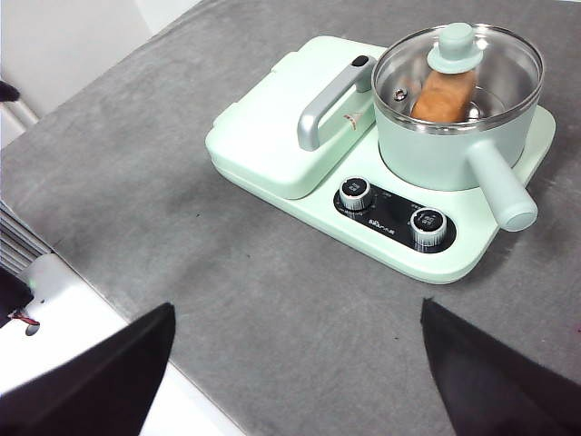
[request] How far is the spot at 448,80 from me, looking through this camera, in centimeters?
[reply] Around 39.2cm.
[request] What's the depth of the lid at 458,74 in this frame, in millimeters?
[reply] Around 378mm.
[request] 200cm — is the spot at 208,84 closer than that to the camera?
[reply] Yes.
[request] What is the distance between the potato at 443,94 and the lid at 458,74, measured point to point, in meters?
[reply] Around 0.024m.
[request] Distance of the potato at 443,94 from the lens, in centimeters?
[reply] Around 39.6cm.
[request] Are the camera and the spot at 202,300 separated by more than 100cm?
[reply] No.
